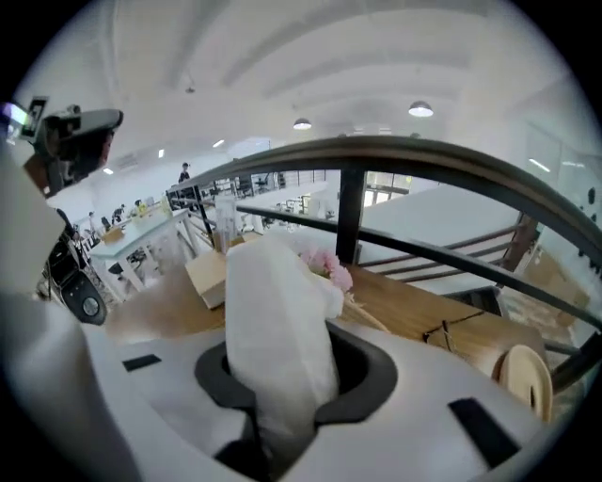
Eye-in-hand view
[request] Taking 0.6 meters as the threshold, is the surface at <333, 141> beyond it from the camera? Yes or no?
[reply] No.
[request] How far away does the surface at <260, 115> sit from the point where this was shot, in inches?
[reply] 135.0
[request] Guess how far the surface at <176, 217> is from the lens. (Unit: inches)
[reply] 40.1
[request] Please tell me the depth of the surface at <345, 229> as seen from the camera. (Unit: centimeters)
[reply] 37.6
